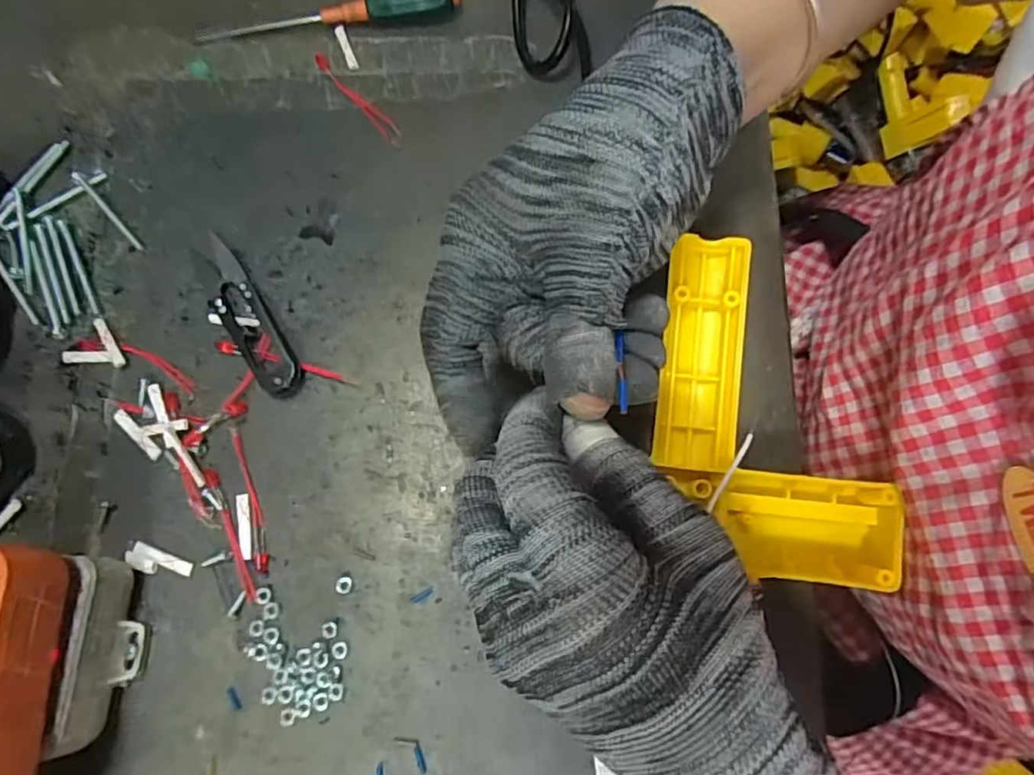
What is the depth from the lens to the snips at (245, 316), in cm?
29.8
